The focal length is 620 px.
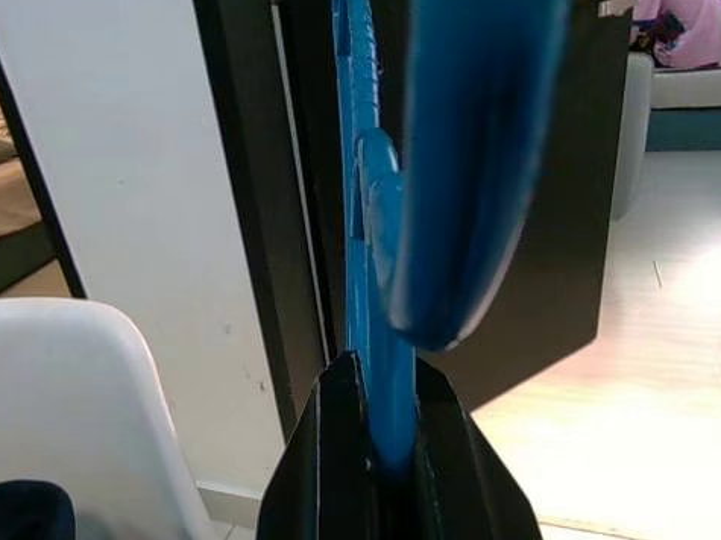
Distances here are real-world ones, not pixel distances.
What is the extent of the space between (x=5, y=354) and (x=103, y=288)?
1.765 feet

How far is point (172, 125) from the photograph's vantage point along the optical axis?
31.46 inches

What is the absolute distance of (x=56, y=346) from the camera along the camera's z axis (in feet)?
1.470

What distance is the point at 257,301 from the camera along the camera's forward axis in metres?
0.903

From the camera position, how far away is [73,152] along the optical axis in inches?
34.01

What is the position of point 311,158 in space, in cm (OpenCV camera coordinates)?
(-7.5, -17.2, 95.1)

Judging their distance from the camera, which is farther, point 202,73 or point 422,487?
point 202,73

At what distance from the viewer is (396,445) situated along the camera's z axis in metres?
0.074

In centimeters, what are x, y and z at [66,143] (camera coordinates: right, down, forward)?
(-42.0, -18.1, 86.1)

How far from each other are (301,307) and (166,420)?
0.574 meters

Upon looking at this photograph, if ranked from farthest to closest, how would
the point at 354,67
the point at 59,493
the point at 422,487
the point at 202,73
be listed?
the point at 202,73 → the point at 59,493 → the point at 354,67 → the point at 422,487

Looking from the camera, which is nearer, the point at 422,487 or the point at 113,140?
the point at 422,487

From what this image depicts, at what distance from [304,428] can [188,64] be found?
0.757 m

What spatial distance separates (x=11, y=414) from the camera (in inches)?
17.81

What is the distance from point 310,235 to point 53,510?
0.684 meters

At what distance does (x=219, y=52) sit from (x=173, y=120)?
114mm

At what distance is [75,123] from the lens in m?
0.840

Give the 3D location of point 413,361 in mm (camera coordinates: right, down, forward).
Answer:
(6, 11, 76)

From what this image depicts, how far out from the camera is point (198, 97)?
772mm

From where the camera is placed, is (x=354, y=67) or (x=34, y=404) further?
(x=34, y=404)

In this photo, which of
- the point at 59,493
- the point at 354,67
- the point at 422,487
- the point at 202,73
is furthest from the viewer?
the point at 202,73

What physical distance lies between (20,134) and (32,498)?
67.8cm

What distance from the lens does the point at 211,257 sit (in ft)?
2.892
